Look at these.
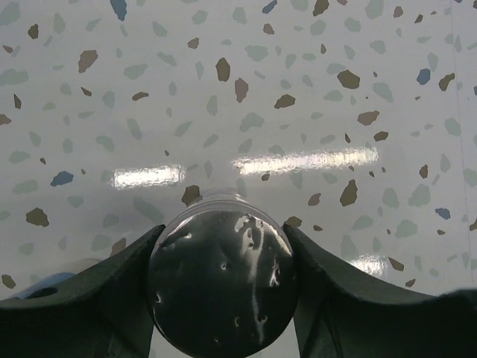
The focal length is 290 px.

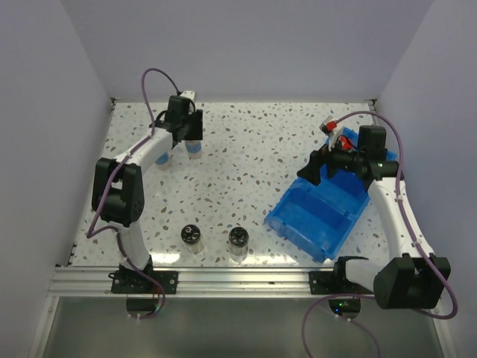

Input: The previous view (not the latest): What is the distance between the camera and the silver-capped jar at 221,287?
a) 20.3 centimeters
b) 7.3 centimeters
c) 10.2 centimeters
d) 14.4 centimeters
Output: c) 10.2 centimeters
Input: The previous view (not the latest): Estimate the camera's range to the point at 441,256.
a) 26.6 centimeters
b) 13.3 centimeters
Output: a) 26.6 centimeters
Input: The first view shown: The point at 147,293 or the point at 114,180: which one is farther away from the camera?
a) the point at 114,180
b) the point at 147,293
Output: a) the point at 114,180
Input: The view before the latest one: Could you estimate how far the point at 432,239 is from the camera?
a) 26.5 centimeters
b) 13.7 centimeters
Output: a) 26.5 centimeters
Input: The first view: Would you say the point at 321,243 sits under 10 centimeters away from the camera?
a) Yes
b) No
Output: b) No
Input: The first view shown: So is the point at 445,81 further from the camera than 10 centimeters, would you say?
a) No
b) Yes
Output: b) Yes
